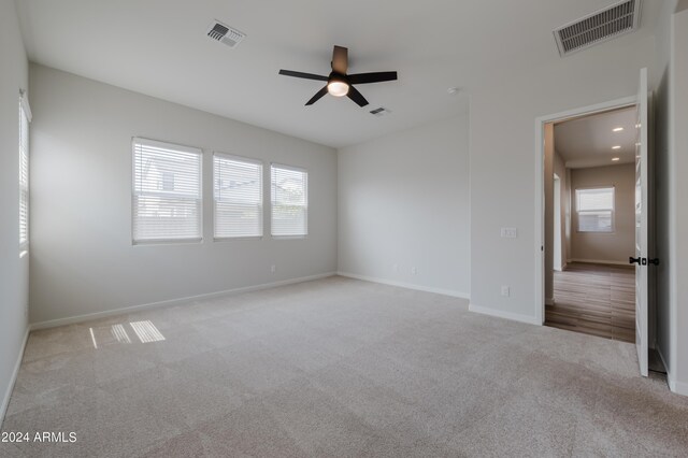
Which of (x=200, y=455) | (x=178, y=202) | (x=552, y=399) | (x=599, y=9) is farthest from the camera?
(x=178, y=202)

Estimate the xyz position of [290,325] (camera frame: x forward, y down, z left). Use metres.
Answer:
(3.59, 1.17, 0.65)

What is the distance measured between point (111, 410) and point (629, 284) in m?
8.31

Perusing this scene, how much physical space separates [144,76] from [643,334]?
5717 millimetres

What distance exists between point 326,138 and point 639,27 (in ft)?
15.2

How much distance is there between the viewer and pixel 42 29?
279 cm

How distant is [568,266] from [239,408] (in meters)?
9.64

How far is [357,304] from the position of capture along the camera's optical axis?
447 centimetres

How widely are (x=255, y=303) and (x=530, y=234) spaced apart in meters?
3.92

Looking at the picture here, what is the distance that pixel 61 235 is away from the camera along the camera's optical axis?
351 cm

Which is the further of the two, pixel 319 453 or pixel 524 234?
pixel 524 234

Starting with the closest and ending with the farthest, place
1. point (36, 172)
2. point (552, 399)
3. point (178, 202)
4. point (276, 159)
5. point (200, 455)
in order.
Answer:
point (200, 455)
point (552, 399)
point (36, 172)
point (178, 202)
point (276, 159)

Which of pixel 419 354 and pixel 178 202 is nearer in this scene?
pixel 419 354

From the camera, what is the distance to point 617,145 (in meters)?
6.79

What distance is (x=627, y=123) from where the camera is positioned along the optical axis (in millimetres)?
5348

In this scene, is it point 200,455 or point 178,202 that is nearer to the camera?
point 200,455

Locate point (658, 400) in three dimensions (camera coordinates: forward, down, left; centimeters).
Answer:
(203, 119, -217)

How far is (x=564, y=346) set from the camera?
2.94m

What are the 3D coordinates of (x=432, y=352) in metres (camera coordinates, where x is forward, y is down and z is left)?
(2.82, 1.18, -0.85)

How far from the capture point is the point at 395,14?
2578mm

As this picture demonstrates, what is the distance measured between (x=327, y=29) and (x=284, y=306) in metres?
3.51

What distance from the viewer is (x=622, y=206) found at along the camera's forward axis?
862 cm

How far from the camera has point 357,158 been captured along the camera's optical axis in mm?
6602
